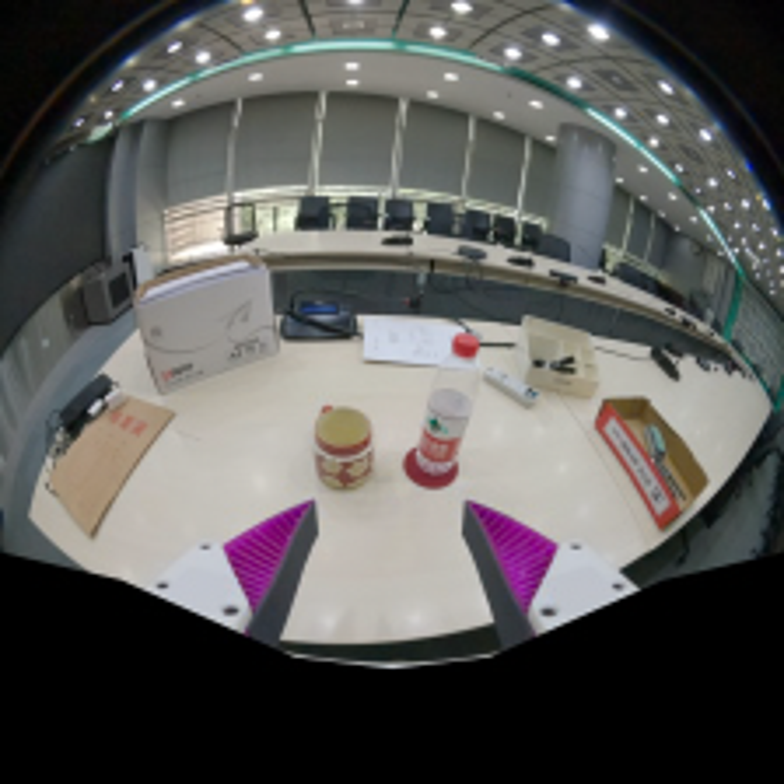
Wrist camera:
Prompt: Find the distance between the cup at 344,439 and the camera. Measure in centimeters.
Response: Somewhere near 39.3 cm.

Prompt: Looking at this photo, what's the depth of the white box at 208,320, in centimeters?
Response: Roughly 54.0 cm from the viewpoint.

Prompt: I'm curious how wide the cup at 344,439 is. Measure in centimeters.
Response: Something like 7.5 cm.

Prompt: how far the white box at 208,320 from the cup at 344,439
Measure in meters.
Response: I'd say 0.411 m.

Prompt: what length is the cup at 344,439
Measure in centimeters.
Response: Roughly 11.6 cm at its longest.

